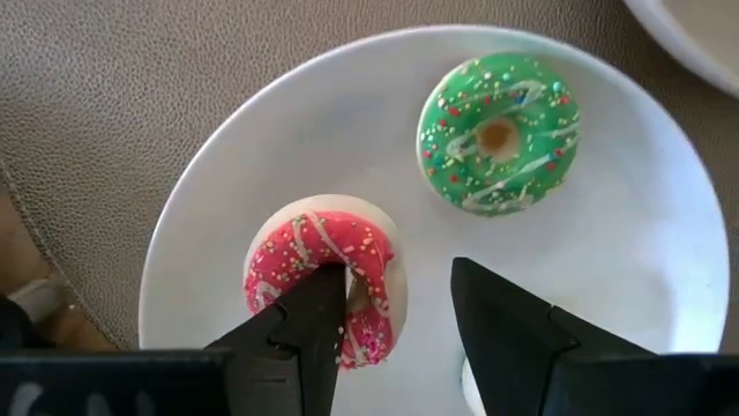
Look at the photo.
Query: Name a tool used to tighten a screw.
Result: A screwdriver.
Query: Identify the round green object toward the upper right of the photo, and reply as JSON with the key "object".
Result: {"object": "donut with sprinkles"}
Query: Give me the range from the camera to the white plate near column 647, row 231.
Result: 13.8 cm
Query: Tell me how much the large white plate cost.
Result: Can't tell from the photo.
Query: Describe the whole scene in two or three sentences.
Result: A large white plate sits on a brownish, leather-textured surface, holding a green donut and a pinkish-red donut, both with sprinkles and white drizzle. Black gripper fingers reach in from the bottom, one of them overlapping the pinkish-red donut. Part of another white object shows at the bottom between the fingers, and the edge of another white dish is in the top right corner.
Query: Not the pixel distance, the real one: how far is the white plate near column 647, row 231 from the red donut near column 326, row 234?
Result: 12.2 cm
